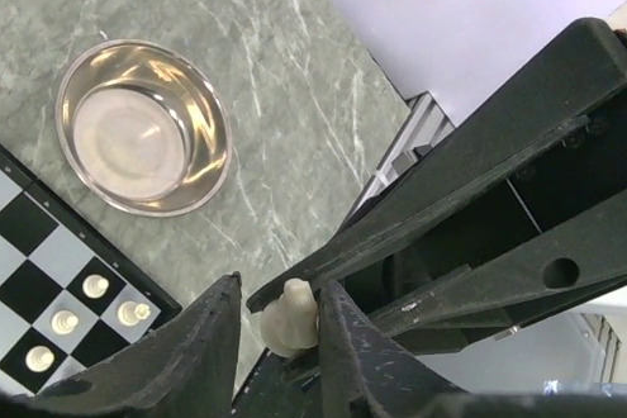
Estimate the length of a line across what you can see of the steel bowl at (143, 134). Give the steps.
Physical span ≈ 13.6 cm
Edges: (111, 42), (173, 215)
Span in the image = √((173 - 111)² + (215 - 42)²) = 184 px
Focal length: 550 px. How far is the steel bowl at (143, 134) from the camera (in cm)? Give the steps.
Distance = focal length × physical span / span in the image = 550 × 13.6 / 184 = 40.7 cm
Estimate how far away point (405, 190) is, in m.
0.159
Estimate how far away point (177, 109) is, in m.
0.463
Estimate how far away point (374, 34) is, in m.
0.659
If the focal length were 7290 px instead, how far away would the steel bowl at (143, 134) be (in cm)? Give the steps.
Distance = focal length × physical span / span in the image = 7290 × 13.6 / 184 = 538.8 cm
